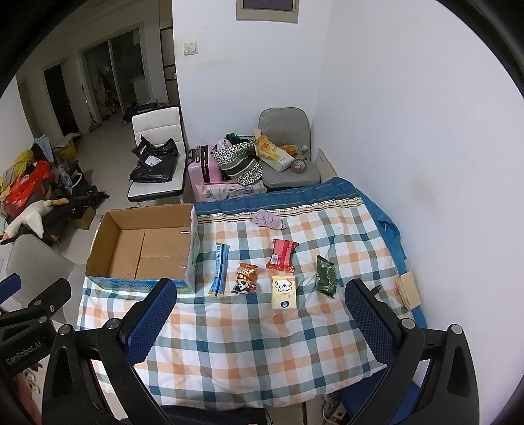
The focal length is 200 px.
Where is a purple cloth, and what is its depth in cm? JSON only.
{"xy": [268, 219], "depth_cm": 69.8}
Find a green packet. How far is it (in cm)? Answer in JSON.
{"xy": [325, 275], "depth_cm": 56.1}
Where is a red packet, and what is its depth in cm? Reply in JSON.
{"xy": [282, 254], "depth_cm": 60.8}
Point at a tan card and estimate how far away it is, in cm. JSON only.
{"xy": [407, 289], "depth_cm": 54.0}
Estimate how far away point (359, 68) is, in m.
0.690
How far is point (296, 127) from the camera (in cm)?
141.7
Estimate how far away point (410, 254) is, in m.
0.603
